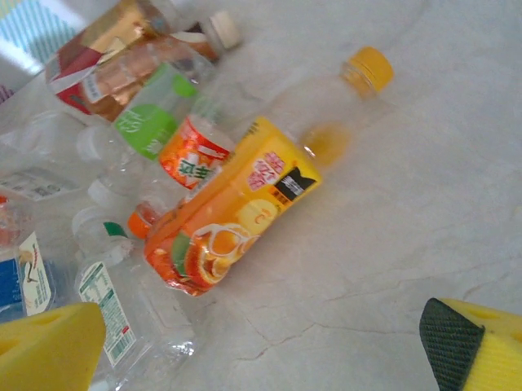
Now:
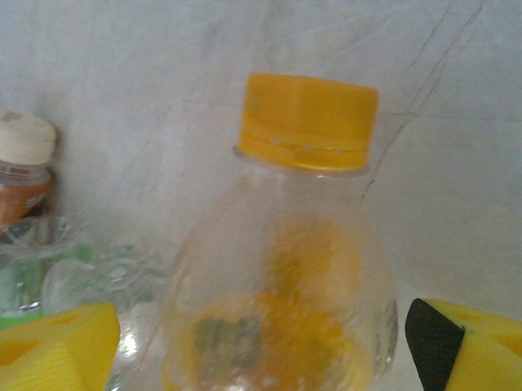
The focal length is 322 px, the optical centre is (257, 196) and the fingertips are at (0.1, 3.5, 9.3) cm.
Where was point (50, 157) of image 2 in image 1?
[227, 48]
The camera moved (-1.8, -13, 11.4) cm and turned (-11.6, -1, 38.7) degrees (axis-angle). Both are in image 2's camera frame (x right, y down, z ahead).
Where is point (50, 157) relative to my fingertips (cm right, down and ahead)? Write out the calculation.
In image 1: (227, 48)
Lens distortion: small
With the camera's turn undone = (227, 48) rotated by (11.6, 1, -38.7) degrees = (112, 24)
Shift in y = 24 − 157 = -133 px
Pixels from centre = 24 − 196 = -172 px
Depth = (focal length × move down − pixels from centre × move ahead) ÷ shift = (322 × (-13) − (-172) × 11.4) ÷ (-133) = (-4186 − (-1960.8)) ÷ (-133) = -2225.2 ÷ (-133) = 16.7 cm
Right of the camera = (x − centre x) × depth ÷ focal length = (50 − 257) × 16.7 ÷ 322 = -10.7 cm
Down from the camera = (y − centre y) × depth ÷ focal length = (157 − 196) × 16.7 ÷ 322 = -2.0 cm
Offset = (right, down, depth) − fingertips = (-10.7, -2.0, 16.7) − (0.1, 3.5, 9.3) = (-10.8, -5.5, 7.4) cm
If I closed now, would that point be between the fingertips? no
